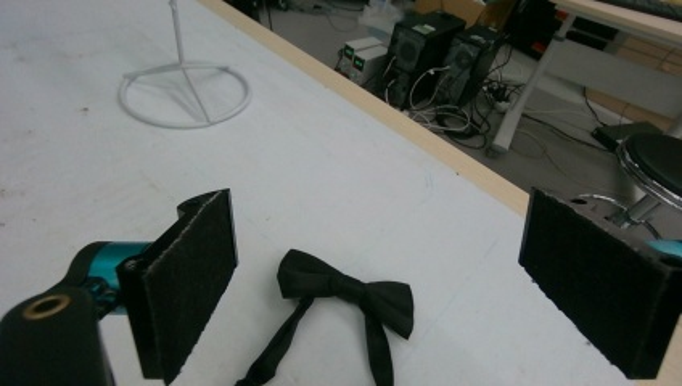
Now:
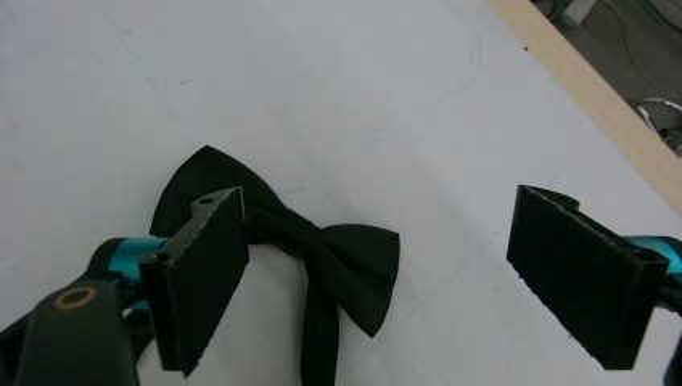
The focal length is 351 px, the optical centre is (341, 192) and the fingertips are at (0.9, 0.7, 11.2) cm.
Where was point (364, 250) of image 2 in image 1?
[391, 294]
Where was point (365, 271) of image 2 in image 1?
[395, 305]
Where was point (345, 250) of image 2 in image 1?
[381, 294]
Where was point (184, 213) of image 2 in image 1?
[289, 282]
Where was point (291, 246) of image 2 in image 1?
[352, 295]
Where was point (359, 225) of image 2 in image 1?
[386, 282]
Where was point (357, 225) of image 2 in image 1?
[385, 282]
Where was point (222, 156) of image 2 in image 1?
[304, 251]
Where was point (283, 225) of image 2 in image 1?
[345, 283]
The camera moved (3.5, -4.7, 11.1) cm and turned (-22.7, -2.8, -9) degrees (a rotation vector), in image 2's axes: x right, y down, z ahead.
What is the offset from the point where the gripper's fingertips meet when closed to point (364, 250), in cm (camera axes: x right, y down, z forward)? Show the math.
In image 1: (391, 294)
Lens distortion: small
Without the rotation = (391, 294) rotated by (22.7, 2.8, 9) degrees = (401, 160)
Shift in y = 160 - 250 = -90 px
Pixels from centre = 160 - 192 = -32 px
Depth = (focal length * move down - pixels from centre * move ahead) / shift = (351 * (-4.7) - (-32) * 11.1) / (-90) = (-1649.7 - (-355.2)) / (-90) = -1294.5 / (-90) = 14.4 cm
Right of the camera = (x - centre x) * depth / focal length = (364 - 341) * 14.4 / 351 = 0.9 cm
Down from the camera = (y - centre y) * depth / focal length = (250 - 192) * 14.4 / 351 = 2.4 cm
Offset = (right, down, depth) - fingertips = (0.9, 2.4, 14.4) - (0.9, 0.7, 11.2) = (0.0, 1.7, 3.2) cm
Between the fingers? no
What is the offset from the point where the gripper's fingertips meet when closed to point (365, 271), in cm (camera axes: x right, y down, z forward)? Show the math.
In image 1: (395, 305)
Lens distortion: small
Without the rotation = (395, 305) rotated by (22.7, 2.8, 9) degrees = (403, 171)
Shift in y = 171 - 271 = -100 px
Pixels from centre = 171 - 192 = -21 px
Depth = (focal length * move down - pixels from centre * move ahead) / shift = (351 * (-4.7) - (-21) * 11.1) / (-100) = (-1649.7 - (-233.1)) / (-100) = -1416.6 / (-100) = 14.2 cm
Right of the camera = (x - centre x) * depth / focal length = (365 - 341) * 14.2 / 351 = 1.0 cm
Down from the camera = (y - centre y) * depth / focal length = (271 - 192) * 14.2 / 351 = 3.2 cm
Offset = (right, down, depth) - fingertips = (1.0, 3.2, 14.2) - (0.9, 0.7, 11.2) = (0.1, 2.5, 3.0) cm
Between the fingers? no
